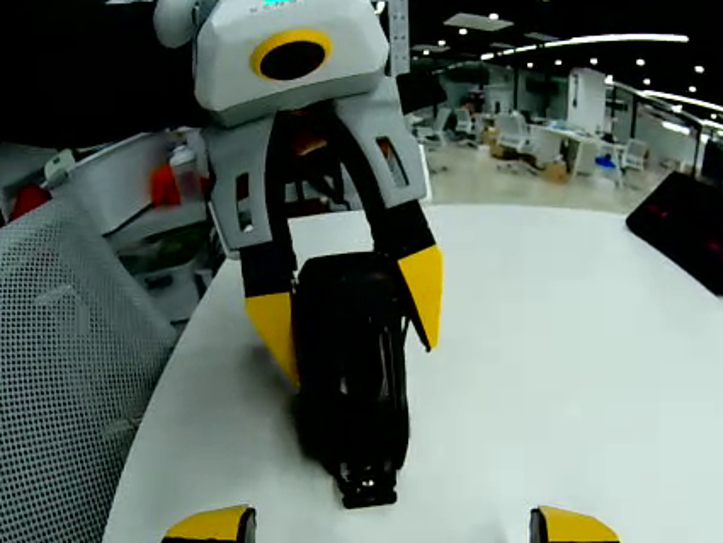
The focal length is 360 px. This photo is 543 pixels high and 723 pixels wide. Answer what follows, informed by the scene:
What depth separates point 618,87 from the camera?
385.8 centimetres

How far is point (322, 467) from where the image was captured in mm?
157

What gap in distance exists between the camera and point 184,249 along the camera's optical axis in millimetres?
1412

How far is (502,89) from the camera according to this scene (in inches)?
188.41

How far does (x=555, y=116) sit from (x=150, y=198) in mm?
5537

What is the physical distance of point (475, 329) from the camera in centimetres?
24.9

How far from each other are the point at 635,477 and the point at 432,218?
0.391 meters

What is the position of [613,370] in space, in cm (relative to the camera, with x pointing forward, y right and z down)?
(19.5, 17.2, 6.1)

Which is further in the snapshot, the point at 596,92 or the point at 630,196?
the point at 596,92

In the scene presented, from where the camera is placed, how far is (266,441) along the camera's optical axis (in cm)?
17.3

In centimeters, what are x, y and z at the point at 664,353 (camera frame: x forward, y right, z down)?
(20.3, 23.6, 5.3)

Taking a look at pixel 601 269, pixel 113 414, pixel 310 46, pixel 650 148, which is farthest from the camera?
pixel 650 148

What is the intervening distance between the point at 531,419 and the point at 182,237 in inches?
62.38

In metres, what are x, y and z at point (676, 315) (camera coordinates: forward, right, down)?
(0.245, 0.298, 0.027)

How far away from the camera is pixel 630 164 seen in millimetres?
3857

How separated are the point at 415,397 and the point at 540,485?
87 millimetres

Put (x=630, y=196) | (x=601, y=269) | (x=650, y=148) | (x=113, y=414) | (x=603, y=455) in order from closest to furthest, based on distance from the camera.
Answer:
(x=603, y=455) < (x=113, y=414) < (x=601, y=269) < (x=630, y=196) < (x=650, y=148)

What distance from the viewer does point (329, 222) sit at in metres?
0.501

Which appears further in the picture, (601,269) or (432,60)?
(432,60)

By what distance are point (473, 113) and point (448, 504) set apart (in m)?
5.580

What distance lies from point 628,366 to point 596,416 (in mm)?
63

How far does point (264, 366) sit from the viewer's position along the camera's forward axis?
0.754 feet
